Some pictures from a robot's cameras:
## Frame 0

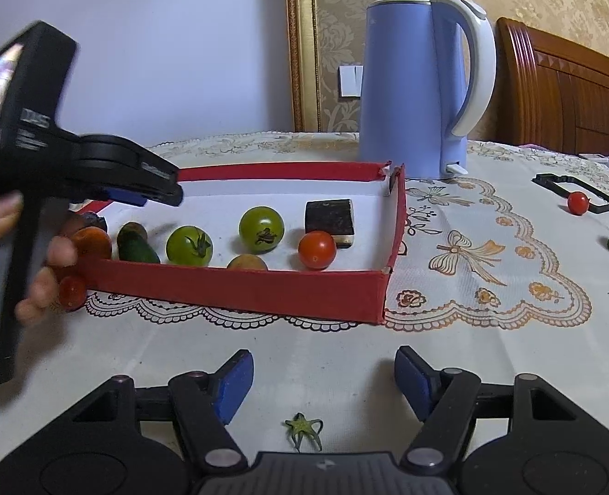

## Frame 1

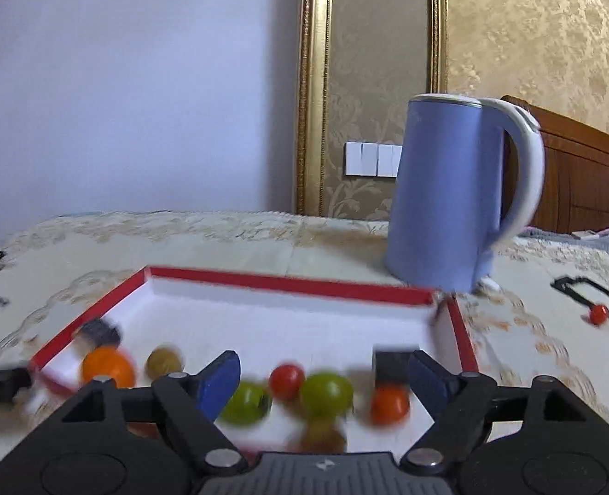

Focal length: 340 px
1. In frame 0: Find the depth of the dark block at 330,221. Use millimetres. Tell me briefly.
Somewhere near 245 mm.
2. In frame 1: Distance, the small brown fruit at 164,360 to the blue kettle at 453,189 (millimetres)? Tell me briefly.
Looks like 330 mm.
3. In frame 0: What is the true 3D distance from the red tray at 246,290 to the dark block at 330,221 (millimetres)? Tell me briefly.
About 84 mm, straight-line.
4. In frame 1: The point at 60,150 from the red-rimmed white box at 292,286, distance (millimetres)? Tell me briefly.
Looks like 1028 mm.
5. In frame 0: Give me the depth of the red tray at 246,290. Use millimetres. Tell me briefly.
193 mm or so.
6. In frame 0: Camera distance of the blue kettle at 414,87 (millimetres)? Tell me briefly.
About 355 mm.
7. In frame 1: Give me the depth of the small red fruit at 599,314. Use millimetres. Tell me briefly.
Roughly 293 mm from the viewpoint.
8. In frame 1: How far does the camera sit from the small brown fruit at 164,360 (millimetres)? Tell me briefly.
224 mm.
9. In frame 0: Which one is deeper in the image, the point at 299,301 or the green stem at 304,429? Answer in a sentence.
The point at 299,301 is farther.
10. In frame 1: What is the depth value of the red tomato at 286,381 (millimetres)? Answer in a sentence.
The red tomato at 286,381 sits about 213 mm away.
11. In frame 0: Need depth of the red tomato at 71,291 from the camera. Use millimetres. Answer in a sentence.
It's roughly 215 mm from the lens.
